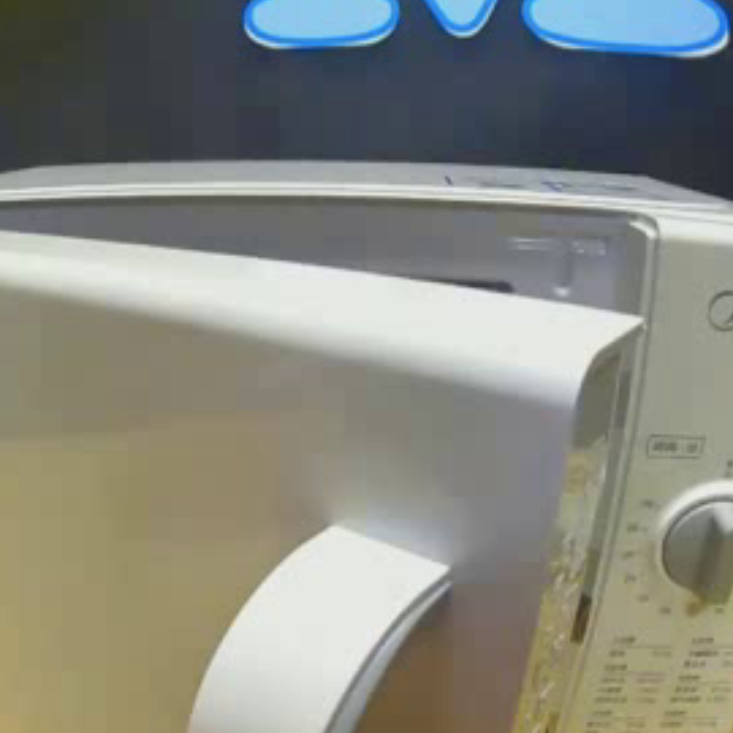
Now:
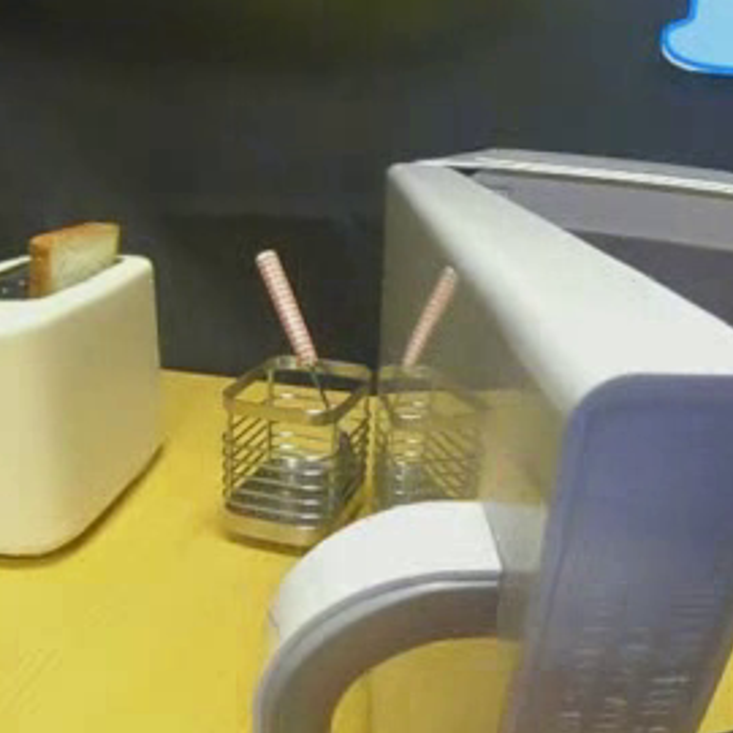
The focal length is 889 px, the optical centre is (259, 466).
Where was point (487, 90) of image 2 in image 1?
[66, 100]
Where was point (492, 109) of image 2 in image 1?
[71, 120]
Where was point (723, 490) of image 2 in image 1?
moved
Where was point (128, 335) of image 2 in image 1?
out of view
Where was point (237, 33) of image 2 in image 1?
out of view
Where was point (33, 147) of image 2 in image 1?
out of view
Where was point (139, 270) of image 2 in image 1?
out of view
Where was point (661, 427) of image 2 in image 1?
moved
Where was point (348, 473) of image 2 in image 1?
out of view
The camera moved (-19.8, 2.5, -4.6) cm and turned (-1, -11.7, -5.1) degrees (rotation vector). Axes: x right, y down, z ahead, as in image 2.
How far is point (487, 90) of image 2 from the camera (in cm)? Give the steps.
In image 1: (66, 100)
Lens distortion: too large to triangulate
Depth by eye ≈ 69.6 cm
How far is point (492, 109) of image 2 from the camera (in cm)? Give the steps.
In image 1: (71, 120)
Lens distortion: too large to triangulate
Depth by eye ≈ 70.3 cm
